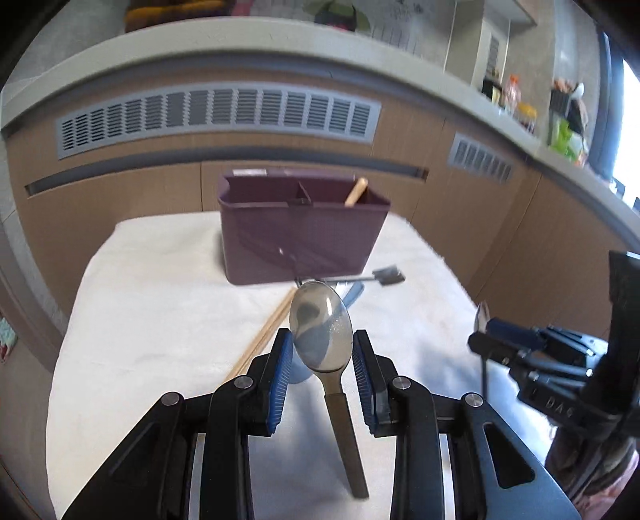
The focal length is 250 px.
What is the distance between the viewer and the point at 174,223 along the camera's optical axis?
0.342 metres

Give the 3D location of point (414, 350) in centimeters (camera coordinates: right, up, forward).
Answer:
(10.1, -8.7, 24.3)

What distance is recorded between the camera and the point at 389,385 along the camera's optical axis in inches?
2.99

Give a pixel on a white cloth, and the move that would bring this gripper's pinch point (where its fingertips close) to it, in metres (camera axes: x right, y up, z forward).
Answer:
(140, 320), offset (-0.189, -0.018, 0.073)

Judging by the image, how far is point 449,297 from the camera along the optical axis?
0.308 m

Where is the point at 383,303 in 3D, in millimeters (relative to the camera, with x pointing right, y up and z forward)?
(76, -40, 291)

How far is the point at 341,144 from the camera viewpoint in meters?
0.378

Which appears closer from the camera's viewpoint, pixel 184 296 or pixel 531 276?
pixel 184 296

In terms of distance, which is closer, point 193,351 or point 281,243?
point 193,351

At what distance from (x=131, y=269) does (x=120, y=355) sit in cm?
13.0

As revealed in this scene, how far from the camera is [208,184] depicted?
360 mm

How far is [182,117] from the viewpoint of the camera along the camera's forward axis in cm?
27.3

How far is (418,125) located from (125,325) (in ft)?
1.789

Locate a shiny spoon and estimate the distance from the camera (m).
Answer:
[320, 328], 0.126 m

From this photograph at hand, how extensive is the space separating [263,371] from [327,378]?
0.119 feet

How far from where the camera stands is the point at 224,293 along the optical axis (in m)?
0.258

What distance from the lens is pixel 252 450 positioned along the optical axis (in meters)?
0.144

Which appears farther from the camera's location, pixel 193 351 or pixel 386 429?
pixel 193 351

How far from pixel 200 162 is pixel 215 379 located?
12.81 inches
